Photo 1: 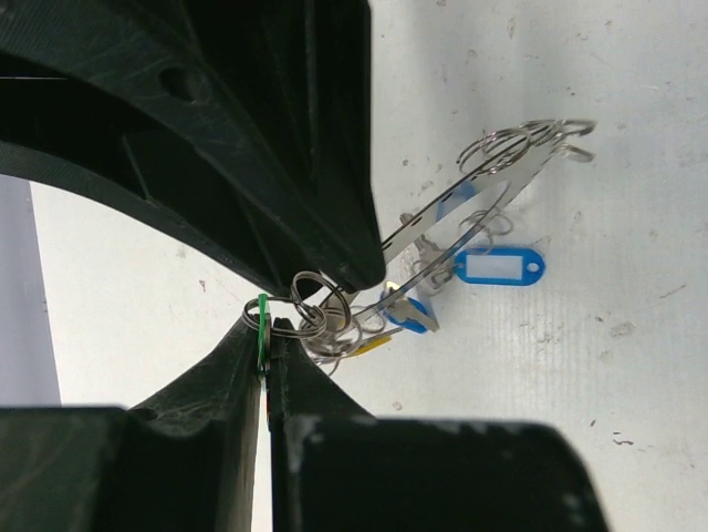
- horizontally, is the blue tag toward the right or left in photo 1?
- Right
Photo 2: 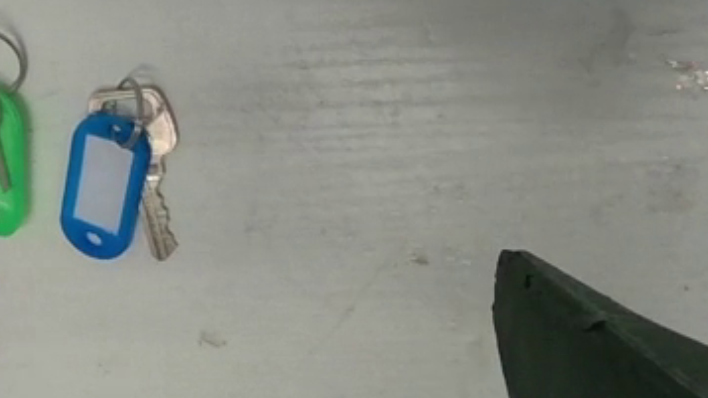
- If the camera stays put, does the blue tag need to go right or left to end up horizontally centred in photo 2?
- Right
